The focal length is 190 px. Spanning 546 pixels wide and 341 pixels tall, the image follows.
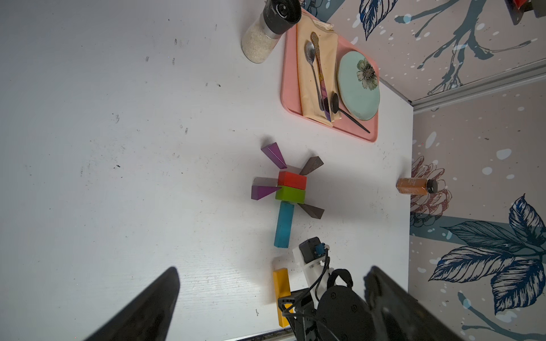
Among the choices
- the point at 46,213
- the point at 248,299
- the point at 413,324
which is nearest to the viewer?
the point at 413,324

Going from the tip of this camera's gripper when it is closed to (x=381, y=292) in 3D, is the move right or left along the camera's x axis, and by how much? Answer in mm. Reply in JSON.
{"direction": "right", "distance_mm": 47}

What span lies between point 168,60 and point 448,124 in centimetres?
94.8

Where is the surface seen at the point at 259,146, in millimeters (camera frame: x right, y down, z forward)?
(-26, -41, 422)

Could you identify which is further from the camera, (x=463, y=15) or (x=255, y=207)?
(x=463, y=15)

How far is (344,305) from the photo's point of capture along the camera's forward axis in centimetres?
21.4

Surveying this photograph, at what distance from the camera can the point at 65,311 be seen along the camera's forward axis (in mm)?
254

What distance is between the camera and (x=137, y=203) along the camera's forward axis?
0.990 ft

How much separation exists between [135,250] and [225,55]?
1.210 ft

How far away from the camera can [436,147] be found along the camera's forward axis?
2.486 feet

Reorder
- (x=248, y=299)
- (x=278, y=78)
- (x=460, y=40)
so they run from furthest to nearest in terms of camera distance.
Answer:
(x=460, y=40)
(x=278, y=78)
(x=248, y=299)

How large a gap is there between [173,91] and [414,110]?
95.0cm

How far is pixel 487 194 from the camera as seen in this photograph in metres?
0.621

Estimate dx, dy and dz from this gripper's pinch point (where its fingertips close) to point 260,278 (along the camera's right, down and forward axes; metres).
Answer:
(-0.024, 0.169, 0.306)

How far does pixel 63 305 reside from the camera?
0.254 meters

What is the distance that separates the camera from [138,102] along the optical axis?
1.022 feet

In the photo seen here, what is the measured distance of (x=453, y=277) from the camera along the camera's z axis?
0.659 meters

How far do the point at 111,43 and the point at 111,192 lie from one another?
217 millimetres

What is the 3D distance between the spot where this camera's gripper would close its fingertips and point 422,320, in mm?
59

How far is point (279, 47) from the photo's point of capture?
1.521 feet

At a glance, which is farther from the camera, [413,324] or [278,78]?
[278,78]

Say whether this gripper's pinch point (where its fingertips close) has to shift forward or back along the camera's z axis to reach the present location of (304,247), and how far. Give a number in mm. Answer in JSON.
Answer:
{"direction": "forward", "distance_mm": 232}

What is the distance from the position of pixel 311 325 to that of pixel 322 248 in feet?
0.337

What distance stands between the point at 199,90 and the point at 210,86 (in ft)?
0.075

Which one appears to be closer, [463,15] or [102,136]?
[102,136]

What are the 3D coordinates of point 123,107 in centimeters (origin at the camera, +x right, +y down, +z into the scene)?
(-23.3, -8.7, 30.1)

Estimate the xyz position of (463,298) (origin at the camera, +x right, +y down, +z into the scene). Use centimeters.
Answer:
(63.2, 41.0, 63.2)
